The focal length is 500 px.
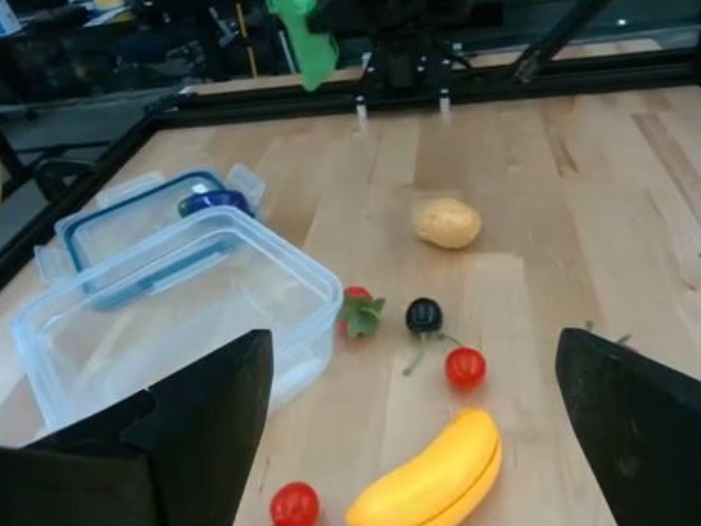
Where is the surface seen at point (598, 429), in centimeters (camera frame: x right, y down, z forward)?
(4.3, 2.9, 8.4)

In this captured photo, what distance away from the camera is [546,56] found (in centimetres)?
58.5

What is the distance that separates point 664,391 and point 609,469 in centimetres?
1.8

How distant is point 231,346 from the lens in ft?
0.318

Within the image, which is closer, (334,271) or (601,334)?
(601,334)

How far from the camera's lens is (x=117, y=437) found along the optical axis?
6.3cm

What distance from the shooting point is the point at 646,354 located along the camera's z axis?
304 mm

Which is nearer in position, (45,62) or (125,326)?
(125,326)

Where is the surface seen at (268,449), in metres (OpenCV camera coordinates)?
(-0.049, 0.111, 0.295)

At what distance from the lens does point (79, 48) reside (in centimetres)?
329.2

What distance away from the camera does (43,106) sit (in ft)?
11.784

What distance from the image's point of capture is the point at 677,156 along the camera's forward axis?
472 millimetres

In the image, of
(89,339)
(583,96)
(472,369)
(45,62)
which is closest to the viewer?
(472,369)

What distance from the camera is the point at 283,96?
0.710m

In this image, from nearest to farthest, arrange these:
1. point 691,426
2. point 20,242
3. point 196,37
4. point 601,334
point 691,426
point 601,334
point 20,242
point 196,37

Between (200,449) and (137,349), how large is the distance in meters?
0.333

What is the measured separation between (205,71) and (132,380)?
2575 millimetres

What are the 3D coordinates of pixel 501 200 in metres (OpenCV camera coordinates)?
(0.139, -0.057, 0.456)

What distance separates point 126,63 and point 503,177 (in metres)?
3.341

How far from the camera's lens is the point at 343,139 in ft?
1.997

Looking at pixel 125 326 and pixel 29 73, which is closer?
pixel 125 326

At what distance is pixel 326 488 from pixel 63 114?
12.597ft

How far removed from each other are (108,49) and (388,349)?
11.627 ft
